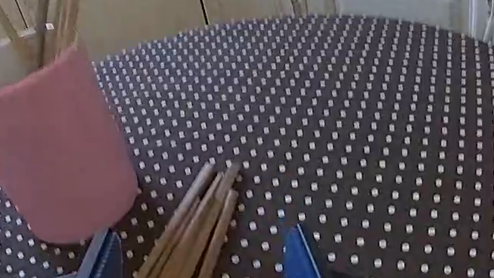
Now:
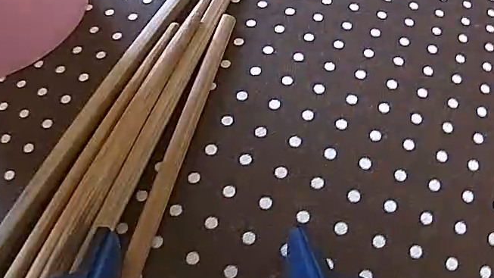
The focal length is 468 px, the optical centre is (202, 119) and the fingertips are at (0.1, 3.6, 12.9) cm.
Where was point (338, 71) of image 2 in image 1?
[329, 222]
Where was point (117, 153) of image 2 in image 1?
out of view
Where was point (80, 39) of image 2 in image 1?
[135, 213]
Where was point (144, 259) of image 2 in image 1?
out of view
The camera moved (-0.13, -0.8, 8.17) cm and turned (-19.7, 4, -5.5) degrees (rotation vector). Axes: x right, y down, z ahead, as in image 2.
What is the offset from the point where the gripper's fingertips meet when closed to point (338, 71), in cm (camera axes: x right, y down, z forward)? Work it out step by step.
In image 1: (329, 222)
Lens distortion: small
Corrected for the turn = (329, 222) rotated by (19.7, -4, 5.5) degrees = (290, 69)
Shift in x = 290 - 338 = -48 px
Pixels from centre = 290 - 202 = 88 px
Depth = (focal length * move right - pixels from centre * move ahead) / shift = (468 * (-0.13) - 88 * 8.17) / (-48) = (-60.84 - 718.96) / (-48) = -779.8 / (-48) = 16.2 cm
Right of the camera: about 4.9 cm
Down from the camera: about -1.7 cm
From the fingertips = (right, down, depth) - fingertips = (4.9, -1.7, 16.2) - (0.1, 3.6, 12.9) = (4.8, -5.3, 3.3) cm
Between the fingers? no
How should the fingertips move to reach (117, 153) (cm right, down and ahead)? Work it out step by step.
In image 1: out of view, so can't triangulate
Estimated depth: about 14.0 cm
Right of the camera = (x - centre x) * depth / focal length = (117 - 202) * 14.0 / 468 = -2.5 cm
Down from the camera = (y - centre y) * depth / focal length = (153 - 119) * 14.0 / 468 = 1.0 cm
From the fingertips = (right, down, depth) - fingertips = (-2.5, 1.0, 14.0) - (0.1, 3.6, 12.9) = (-2.6, -2.6, 1.1) cm
Between the fingers? no
